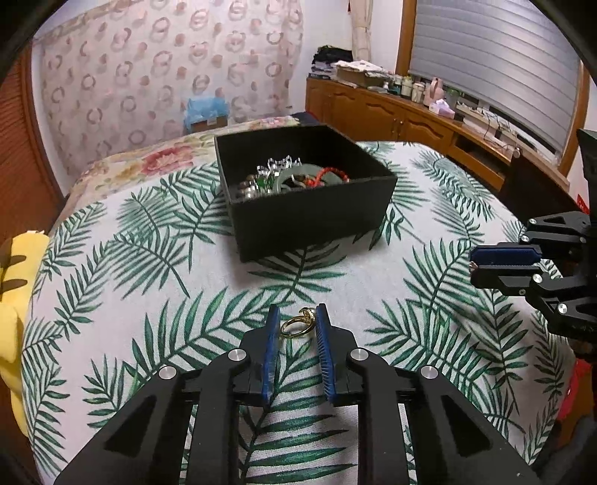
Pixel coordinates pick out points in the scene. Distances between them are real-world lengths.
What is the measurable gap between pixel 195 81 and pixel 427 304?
211.5cm

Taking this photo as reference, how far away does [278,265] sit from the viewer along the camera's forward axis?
6.71 inches

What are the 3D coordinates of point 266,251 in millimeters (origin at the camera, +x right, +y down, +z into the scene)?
(-24, -2, 169)

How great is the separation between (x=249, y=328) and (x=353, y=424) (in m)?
0.086

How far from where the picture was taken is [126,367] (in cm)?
10.6

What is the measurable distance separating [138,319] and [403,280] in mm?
201

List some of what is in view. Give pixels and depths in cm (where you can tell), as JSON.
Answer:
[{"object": "green bangle", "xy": [298, 179]}, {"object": "palm-leaf cloth", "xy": [130, 280], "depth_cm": 15.1}, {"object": "gold ring", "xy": [297, 325]}]

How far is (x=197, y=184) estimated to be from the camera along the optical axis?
0.239 metres

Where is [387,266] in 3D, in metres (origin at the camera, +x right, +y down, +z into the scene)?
(0.072, 0.010, 0.175)

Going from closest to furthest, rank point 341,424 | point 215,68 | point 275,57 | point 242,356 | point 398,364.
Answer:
point 242,356, point 341,424, point 398,364, point 215,68, point 275,57

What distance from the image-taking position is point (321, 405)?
0.351 feet

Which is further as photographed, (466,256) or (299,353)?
(466,256)

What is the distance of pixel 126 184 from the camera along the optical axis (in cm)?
75.4

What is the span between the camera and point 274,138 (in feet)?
0.732

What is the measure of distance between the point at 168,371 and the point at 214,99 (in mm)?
2097

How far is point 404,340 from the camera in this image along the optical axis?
134 millimetres

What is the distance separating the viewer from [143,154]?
3.081 ft

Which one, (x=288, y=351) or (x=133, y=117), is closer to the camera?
(x=288, y=351)
